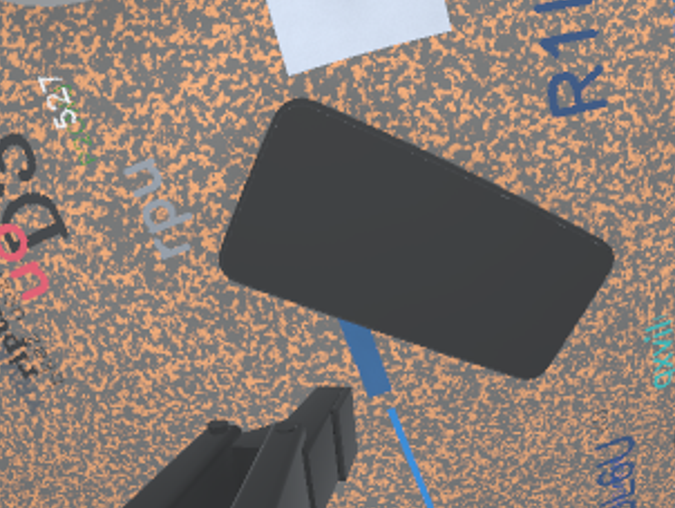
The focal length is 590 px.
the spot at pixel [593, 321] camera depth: 25.2 centimetres
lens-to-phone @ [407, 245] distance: 22.3 centimetres
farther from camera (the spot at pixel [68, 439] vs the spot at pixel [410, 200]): the spot at pixel [68, 439]
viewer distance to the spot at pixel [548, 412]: 27.2 centimetres
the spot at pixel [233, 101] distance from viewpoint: 20.7 centimetres
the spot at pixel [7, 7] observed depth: 18.6 centimetres
